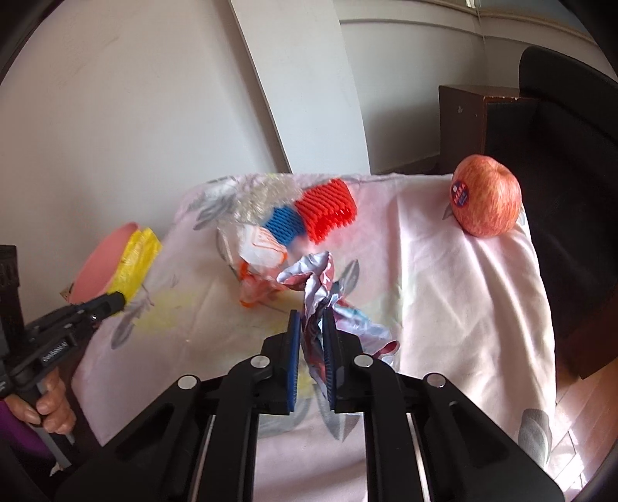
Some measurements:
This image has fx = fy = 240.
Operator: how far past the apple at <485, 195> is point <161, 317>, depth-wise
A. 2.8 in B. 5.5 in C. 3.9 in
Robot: A.
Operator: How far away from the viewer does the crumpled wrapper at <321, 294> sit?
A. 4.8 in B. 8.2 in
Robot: A.
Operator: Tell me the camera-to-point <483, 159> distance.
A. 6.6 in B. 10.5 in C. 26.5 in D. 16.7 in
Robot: A.
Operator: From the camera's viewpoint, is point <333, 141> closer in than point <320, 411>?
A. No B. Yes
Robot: A.
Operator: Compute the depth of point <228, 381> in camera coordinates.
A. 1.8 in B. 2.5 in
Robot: B.
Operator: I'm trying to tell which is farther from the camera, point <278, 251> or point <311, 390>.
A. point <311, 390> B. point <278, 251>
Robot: B.
